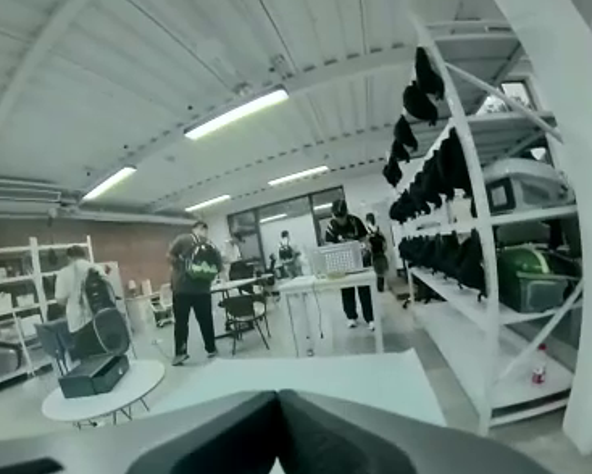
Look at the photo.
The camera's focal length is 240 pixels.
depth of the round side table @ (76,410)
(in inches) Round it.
18 inches

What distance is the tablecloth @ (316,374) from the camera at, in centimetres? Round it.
63 centimetres

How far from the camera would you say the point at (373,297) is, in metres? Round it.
1.81 metres

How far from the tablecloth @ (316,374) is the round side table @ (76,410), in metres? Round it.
0.77 metres

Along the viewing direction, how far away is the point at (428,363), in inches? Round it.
65 inches

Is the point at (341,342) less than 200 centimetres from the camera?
no

